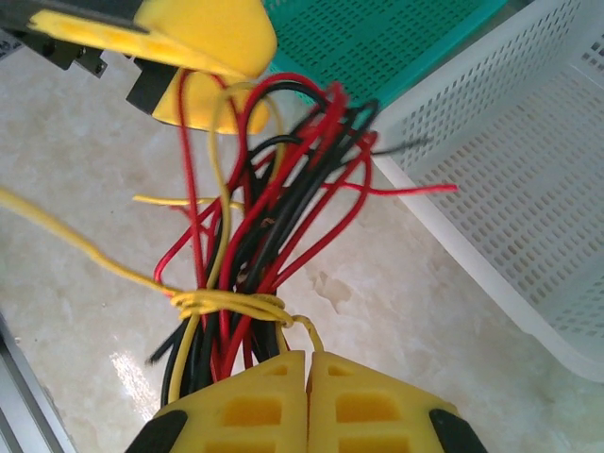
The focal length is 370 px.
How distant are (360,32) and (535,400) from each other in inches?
17.76

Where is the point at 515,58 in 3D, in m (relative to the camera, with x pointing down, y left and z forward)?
(-0.175, -0.217, 0.373)

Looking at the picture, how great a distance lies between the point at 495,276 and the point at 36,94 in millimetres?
562

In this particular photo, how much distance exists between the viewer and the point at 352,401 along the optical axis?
71 millimetres

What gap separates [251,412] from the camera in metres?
0.072

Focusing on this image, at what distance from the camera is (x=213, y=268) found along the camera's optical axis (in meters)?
0.126

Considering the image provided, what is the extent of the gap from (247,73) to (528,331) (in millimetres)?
257

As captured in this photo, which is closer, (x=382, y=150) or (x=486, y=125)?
(x=382, y=150)

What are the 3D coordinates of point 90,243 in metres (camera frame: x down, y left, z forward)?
(0.015, 0.232, 0.402)

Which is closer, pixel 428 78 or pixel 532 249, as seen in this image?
pixel 428 78

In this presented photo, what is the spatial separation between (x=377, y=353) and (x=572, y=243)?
22.8 cm

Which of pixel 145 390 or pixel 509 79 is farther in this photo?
pixel 509 79

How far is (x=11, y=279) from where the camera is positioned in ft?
1.294

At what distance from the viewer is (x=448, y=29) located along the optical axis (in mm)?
465

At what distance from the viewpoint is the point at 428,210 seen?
11.29 inches

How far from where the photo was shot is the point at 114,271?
15.41 inches

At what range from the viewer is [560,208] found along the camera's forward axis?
15.12 inches

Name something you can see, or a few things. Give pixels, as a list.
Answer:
- cables (269, 209)
